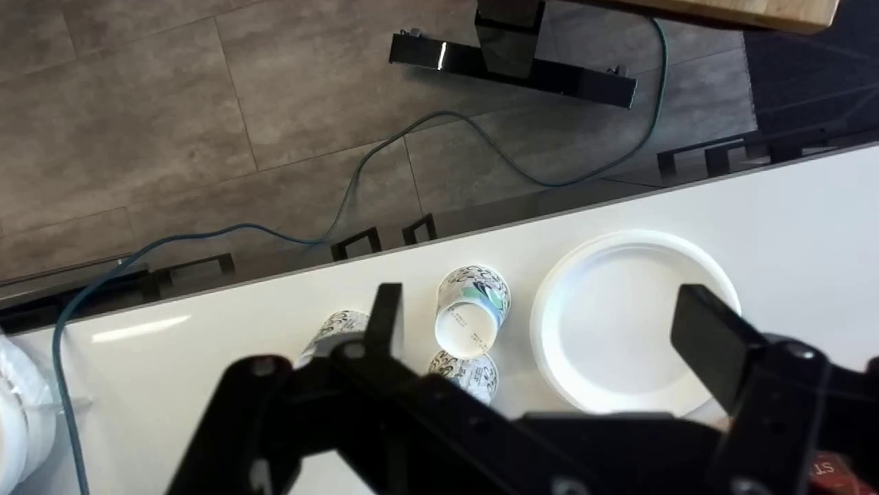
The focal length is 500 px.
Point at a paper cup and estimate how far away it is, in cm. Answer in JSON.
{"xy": [471, 373], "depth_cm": 59.1}
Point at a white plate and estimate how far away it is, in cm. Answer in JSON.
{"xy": [612, 365], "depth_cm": 58.6}
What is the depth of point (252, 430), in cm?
9.0
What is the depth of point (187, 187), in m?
1.570
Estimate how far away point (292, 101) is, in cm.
147.3
